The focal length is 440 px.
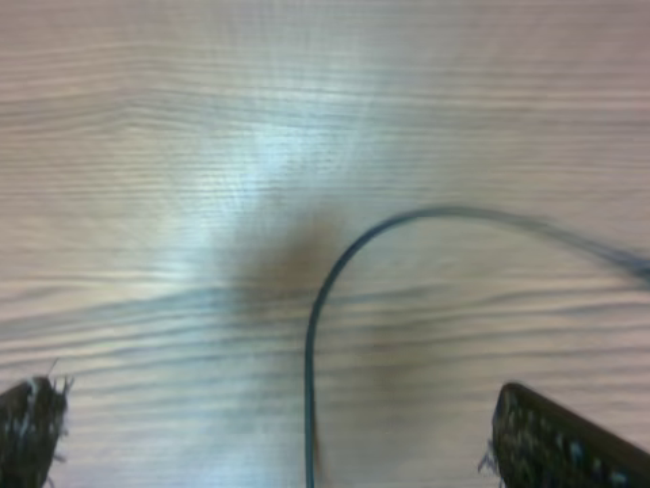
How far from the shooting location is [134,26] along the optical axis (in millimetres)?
215

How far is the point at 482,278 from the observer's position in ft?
0.772

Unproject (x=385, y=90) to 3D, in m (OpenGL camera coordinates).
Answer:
(0.030, 0.078, -0.225)

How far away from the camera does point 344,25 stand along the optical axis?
22.2cm

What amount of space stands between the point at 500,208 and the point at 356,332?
0.097 m

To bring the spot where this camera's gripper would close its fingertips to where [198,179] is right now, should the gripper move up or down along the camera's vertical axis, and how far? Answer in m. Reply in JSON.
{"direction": "up", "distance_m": 0.068}

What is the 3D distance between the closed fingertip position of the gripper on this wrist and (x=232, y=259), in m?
0.141

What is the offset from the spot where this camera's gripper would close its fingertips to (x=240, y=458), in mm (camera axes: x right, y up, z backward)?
(-37, -82, -140)

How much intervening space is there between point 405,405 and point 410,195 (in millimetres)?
111

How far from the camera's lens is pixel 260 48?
0.721 feet

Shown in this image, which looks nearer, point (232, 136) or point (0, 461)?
point (0, 461)

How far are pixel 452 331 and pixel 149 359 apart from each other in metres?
0.161

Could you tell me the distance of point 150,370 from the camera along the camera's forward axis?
22.8 cm

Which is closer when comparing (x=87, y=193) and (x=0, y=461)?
(x=0, y=461)

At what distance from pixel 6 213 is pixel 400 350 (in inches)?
8.72

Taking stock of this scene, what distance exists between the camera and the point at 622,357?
243 mm

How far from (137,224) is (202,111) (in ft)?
0.222

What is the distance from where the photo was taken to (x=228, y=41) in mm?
219

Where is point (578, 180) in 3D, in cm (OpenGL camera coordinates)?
(12.8, 3.2, -23.5)

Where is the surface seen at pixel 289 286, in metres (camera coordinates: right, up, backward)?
(-0.019, -0.022, -0.230)

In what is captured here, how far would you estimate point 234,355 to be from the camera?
0.756ft

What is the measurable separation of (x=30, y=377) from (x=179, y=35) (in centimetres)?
19.9

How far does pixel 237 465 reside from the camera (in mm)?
235

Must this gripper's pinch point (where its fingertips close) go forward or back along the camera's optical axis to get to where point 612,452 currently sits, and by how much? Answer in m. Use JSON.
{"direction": "back", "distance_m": 0.025}
